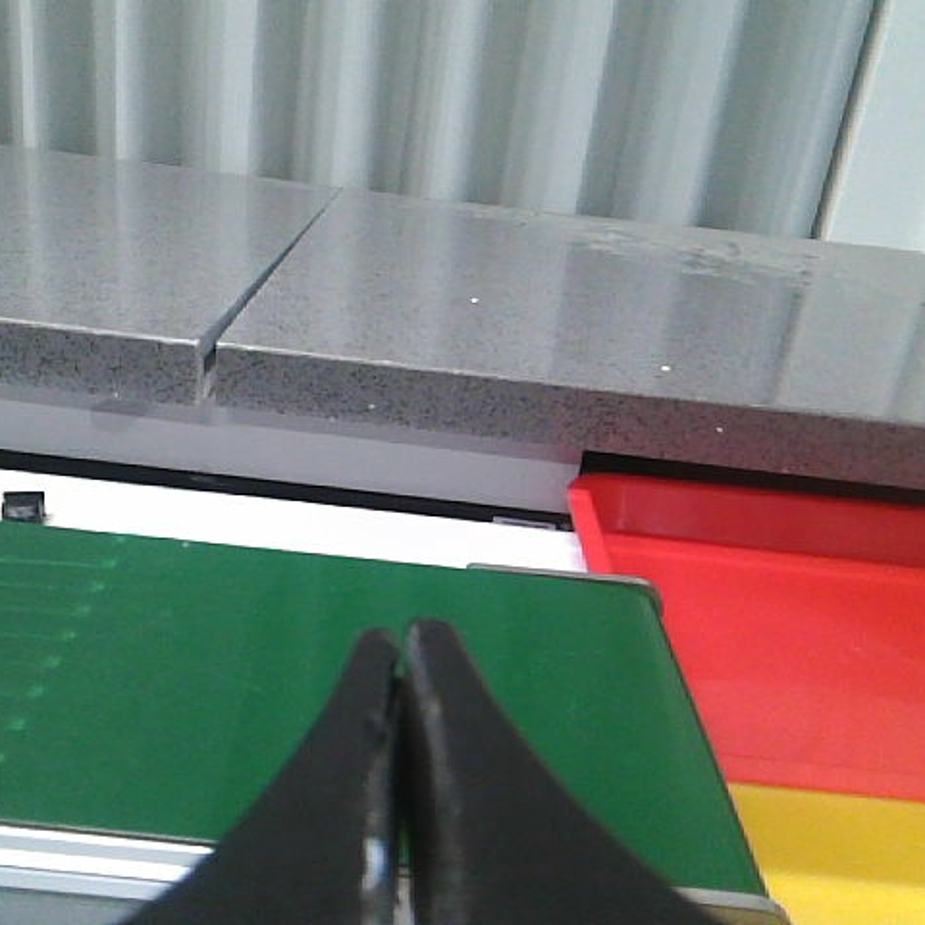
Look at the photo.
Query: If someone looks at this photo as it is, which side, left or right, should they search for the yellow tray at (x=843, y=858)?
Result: right
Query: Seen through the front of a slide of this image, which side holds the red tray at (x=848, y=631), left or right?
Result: right
